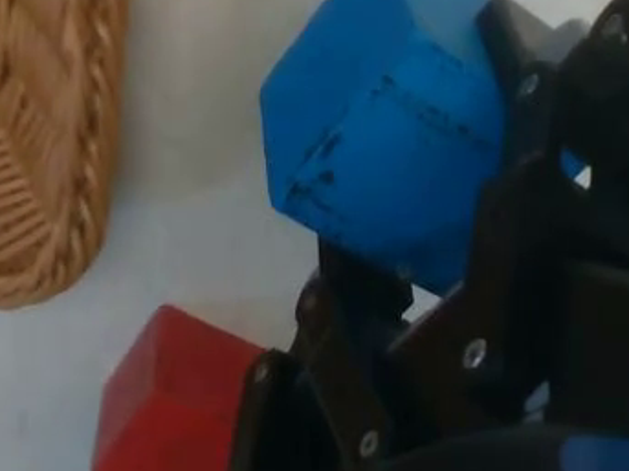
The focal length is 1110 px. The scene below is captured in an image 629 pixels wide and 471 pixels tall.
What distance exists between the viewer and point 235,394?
0.392 meters

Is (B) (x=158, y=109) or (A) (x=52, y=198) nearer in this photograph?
(A) (x=52, y=198)

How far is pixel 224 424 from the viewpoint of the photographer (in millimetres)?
378

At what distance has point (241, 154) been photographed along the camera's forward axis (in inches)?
14.86

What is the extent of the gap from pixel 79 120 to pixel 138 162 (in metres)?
0.077

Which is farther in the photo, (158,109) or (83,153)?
(158,109)

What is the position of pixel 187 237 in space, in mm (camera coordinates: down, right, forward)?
(1, -45, 394)

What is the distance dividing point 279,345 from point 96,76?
0.521 ft

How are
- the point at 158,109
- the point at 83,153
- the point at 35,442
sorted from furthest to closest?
the point at 35,442
the point at 158,109
the point at 83,153

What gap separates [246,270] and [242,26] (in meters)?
0.093

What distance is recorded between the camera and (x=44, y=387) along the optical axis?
0.430 meters

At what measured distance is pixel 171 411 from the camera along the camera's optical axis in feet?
1.225

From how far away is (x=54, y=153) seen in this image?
0.321 meters

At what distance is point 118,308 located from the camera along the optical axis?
1.347ft

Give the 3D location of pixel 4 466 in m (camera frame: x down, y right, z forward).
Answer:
(0.094, -0.126, 0.452)

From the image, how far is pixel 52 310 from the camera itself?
410mm

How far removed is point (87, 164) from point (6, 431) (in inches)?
6.89

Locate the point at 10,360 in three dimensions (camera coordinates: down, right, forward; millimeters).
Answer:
(47, -115, 422)

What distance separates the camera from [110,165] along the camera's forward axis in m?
0.314

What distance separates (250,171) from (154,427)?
93mm

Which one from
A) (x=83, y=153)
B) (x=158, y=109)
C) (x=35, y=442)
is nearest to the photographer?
(x=83, y=153)

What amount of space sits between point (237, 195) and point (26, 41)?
9.3cm

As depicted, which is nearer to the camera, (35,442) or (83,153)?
(83,153)
